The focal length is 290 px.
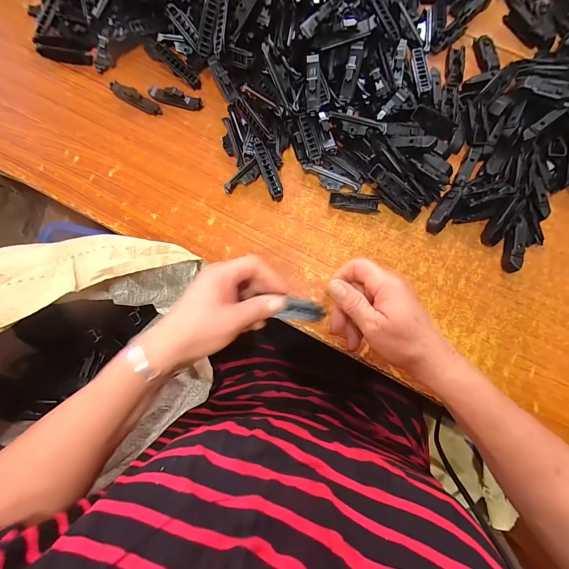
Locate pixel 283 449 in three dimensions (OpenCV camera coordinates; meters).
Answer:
(-0.001, 0.129, 0.230)

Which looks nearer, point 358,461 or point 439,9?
point 358,461

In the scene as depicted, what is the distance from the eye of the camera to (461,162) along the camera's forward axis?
402mm

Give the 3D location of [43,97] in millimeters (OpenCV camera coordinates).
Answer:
(-348, -269, 425)

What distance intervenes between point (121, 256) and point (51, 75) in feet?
1.145

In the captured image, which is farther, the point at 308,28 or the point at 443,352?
the point at 308,28

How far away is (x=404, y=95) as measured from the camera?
39.7 centimetres

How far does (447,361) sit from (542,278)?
0.237 metres

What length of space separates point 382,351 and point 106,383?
23.9 centimetres

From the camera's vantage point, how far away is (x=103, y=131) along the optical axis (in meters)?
0.419

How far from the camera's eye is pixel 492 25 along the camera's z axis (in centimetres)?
43.6

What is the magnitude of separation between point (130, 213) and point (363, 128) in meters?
0.325

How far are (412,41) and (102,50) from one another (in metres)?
0.445

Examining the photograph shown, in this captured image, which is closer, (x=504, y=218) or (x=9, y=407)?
(x=504, y=218)

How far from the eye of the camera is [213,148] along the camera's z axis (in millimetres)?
415

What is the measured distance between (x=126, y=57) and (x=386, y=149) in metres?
0.410

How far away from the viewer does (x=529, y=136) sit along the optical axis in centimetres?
37.6

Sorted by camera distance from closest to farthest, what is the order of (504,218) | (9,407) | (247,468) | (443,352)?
(247,468) → (443,352) → (504,218) → (9,407)

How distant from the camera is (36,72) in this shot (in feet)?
1.408

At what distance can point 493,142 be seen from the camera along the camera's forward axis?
38.6cm

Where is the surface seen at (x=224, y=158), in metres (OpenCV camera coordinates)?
(-0.084, -0.176, 0.411)

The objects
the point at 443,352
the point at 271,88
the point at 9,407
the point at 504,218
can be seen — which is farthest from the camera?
the point at 9,407

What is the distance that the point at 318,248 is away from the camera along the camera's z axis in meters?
0.389
